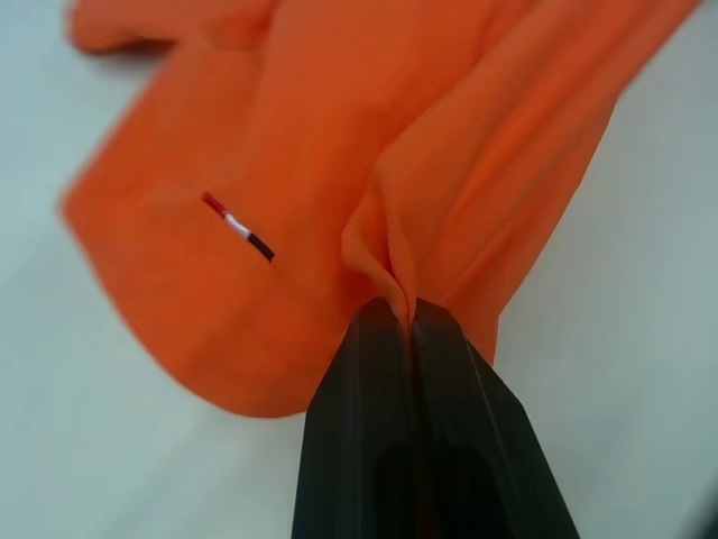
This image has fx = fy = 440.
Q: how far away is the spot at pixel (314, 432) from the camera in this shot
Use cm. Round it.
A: 6cm.
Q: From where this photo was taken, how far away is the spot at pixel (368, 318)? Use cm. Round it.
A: 8cm.
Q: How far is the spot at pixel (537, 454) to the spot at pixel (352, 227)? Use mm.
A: 52mm.
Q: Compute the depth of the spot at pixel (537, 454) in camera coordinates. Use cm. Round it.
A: 6cm.
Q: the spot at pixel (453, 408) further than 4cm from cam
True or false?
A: True.
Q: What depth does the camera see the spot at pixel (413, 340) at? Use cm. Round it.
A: 8cm.
